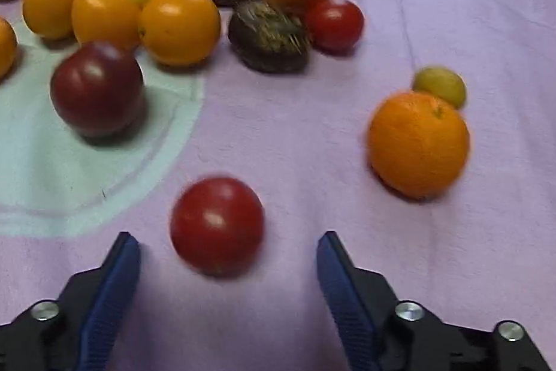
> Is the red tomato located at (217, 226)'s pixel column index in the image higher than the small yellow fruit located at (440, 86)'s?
no
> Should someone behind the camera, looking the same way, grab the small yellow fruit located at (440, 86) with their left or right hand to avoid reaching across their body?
right
